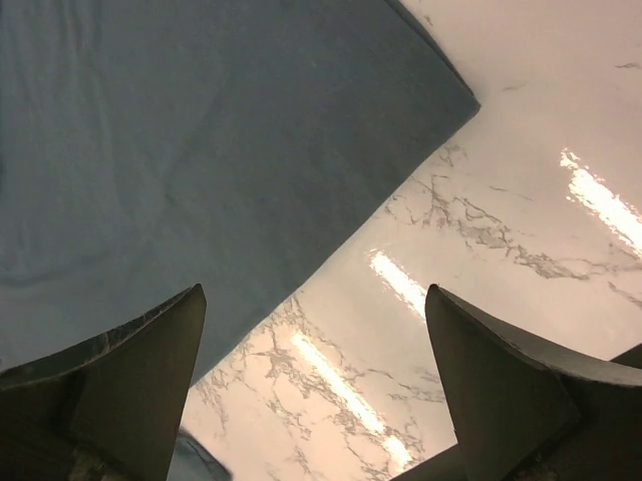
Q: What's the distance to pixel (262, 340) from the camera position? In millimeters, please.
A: 299 mm
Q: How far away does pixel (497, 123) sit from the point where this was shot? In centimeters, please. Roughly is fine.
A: 20 cm
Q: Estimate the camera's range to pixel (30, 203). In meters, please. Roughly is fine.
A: 0.39 m
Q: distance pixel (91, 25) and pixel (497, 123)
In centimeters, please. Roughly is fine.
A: 31 cm
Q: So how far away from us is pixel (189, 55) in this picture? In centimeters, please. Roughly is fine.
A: 27 cm
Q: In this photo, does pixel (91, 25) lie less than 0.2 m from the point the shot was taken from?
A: no
